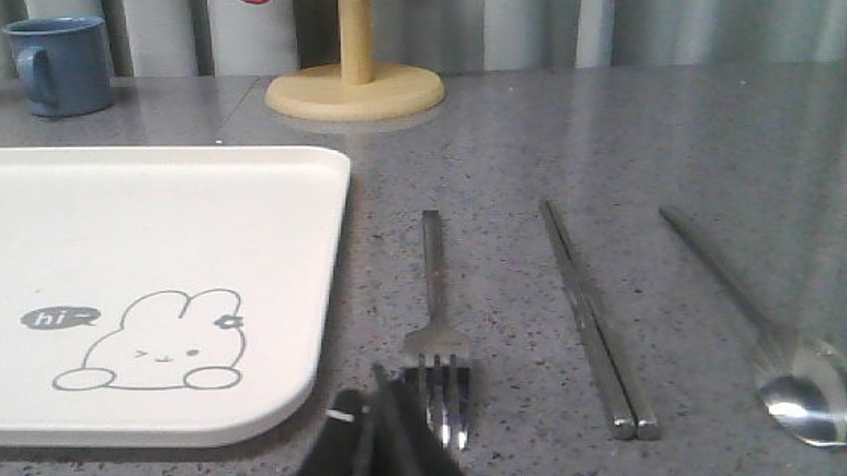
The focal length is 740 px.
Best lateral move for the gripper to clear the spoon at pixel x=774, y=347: left.
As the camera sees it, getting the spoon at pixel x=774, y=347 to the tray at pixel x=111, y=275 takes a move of 26.4 cm left, 2.3 cm up and 6.4 cm forward.
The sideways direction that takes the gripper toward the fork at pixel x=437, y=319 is right.
